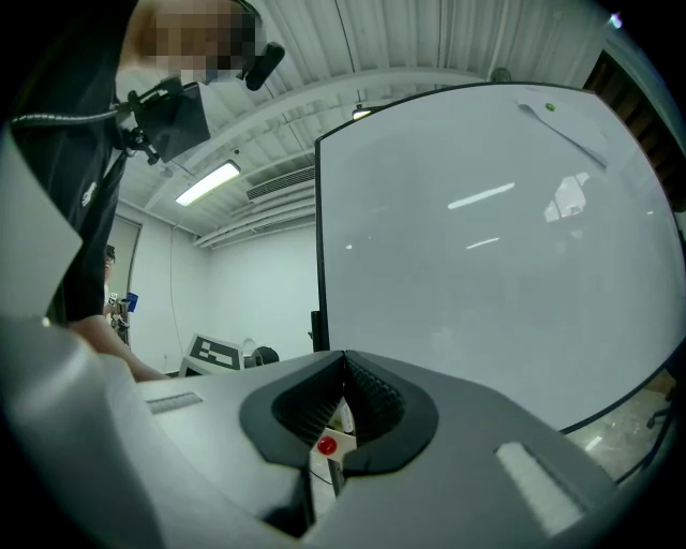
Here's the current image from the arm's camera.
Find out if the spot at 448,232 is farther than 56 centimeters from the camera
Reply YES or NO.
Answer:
NO
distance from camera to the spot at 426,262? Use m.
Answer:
0.271 meters, roughly.
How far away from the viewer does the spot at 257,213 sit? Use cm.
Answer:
The camera is 228.1 centimeters from the spot at 257,213.
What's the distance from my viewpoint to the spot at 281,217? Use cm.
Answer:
229.9 centimeters from the camera.
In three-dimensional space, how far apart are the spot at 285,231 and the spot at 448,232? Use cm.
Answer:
281.7 centimeters or so.
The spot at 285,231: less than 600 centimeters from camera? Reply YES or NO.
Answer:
YES
